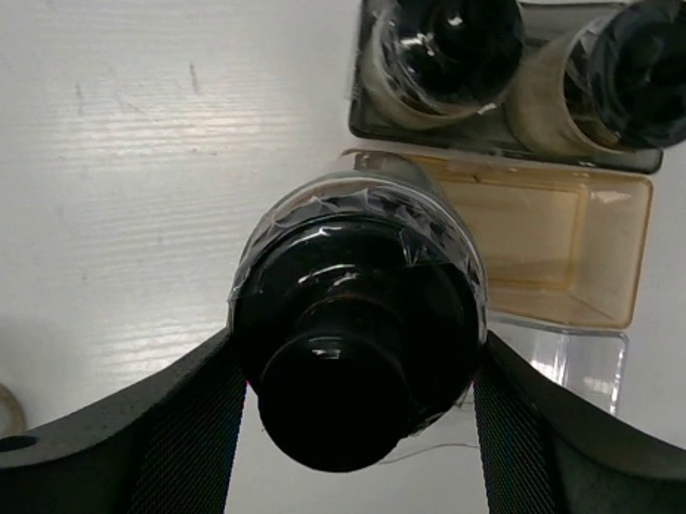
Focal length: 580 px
<question>Depth to pixel column 197, row 133, please.</question>
<answer>13.1 in</answer>
<question>What's the camera's distance to pixel column 265, row 39?</question>
<answer>12.8 in</answer>
<question>Along the viewing direction, how far away is pixel column 246, row 138?</question>
<answer>13.1 in</answer>
<question>How much is the distance from pixel column 246, row 138 to pixel column 590, row 315?</question>
<answer>8.5 in</answer>
<question>From where this photo was taken, how far away is pixel column 130, row 11?</question>
<answer>12.6 in</answer>
